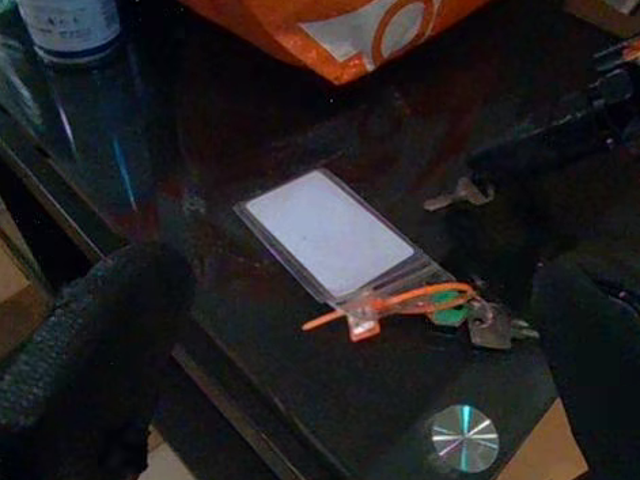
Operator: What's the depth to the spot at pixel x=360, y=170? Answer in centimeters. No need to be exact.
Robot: Depth: 33 cm.
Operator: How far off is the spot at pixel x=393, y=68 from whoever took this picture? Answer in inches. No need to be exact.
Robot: I'd say 16 in.
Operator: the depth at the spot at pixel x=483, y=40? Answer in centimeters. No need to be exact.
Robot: Approximately 43 cm.
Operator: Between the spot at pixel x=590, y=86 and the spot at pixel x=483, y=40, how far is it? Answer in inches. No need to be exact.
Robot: That's roughly 7 in.
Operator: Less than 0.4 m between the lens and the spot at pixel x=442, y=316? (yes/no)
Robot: yes
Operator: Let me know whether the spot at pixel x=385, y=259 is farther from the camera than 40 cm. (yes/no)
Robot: no
